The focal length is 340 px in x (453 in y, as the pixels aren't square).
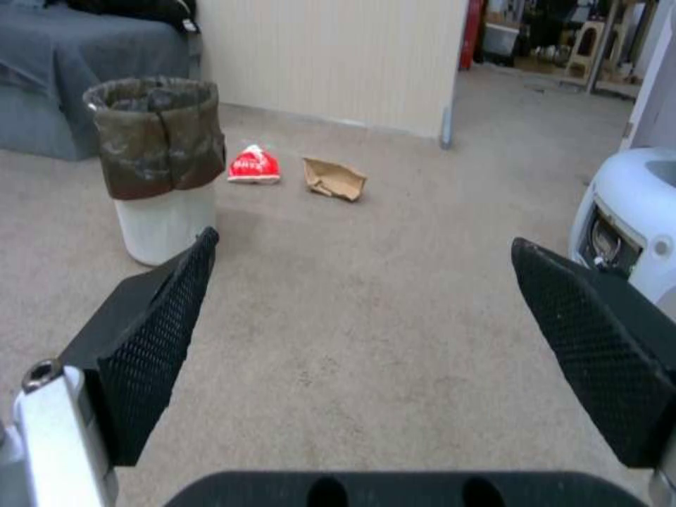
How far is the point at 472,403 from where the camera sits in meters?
0.534

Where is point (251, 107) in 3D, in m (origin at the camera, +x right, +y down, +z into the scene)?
(-0.437, -0.547, 1.701)

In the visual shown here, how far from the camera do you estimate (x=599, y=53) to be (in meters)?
3.072

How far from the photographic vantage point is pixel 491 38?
12.479 ft

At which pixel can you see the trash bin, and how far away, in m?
(161,165), 0.628 m

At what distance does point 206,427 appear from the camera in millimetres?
473

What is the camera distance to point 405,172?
124.4 centimetres

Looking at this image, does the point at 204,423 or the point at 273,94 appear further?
the point at 273,94

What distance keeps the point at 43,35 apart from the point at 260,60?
0.839 metres

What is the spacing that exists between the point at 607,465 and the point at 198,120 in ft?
2.526

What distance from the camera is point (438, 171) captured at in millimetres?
1270

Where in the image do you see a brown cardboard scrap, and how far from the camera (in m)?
(335,179), 1.034 m

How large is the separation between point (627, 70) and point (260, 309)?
18.196ft

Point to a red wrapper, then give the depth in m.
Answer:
(253, 165), 1.067 m

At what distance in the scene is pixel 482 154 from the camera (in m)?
1.475

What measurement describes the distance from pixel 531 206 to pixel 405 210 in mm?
437

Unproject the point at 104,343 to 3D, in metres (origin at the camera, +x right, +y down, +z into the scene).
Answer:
(-0.050, 0.014, 0.073)

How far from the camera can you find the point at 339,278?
0.744 meters

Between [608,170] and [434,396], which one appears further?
[608,170]

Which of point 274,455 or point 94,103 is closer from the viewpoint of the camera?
point 274,455
